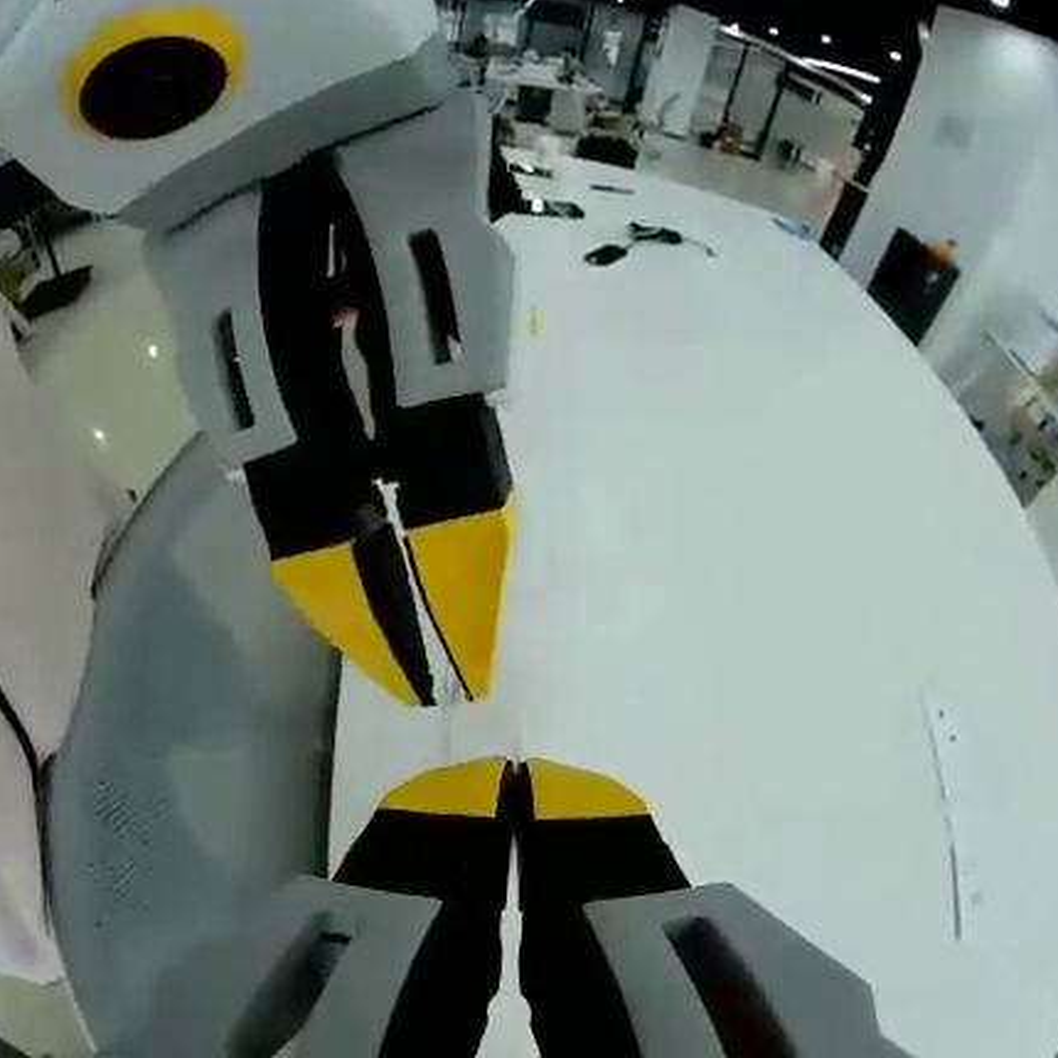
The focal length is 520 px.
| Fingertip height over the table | 24.1 cm |
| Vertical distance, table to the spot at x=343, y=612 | 26.4 cm |
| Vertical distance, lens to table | 37.3 cm |
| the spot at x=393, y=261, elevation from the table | 32.8 cm |
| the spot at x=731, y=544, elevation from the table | 0.0 cm |
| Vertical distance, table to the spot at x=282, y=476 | 28.7 cm |
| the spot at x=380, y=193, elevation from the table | 33.9 cm |
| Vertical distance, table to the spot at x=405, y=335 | 31.6 cm |
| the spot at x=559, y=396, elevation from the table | 0.0 cm |
